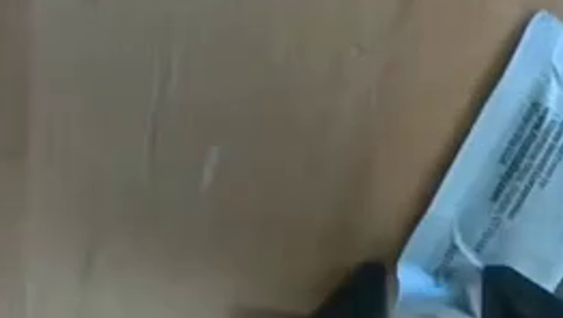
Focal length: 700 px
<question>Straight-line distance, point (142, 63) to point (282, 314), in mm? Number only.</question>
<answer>41</answer>
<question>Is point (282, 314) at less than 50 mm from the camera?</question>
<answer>No.</answer>
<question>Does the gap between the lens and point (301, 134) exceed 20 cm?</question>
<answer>No.</answer>
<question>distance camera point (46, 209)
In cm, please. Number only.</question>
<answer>8.8</answer>
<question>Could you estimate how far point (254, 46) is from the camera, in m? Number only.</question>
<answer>0.085</answer>
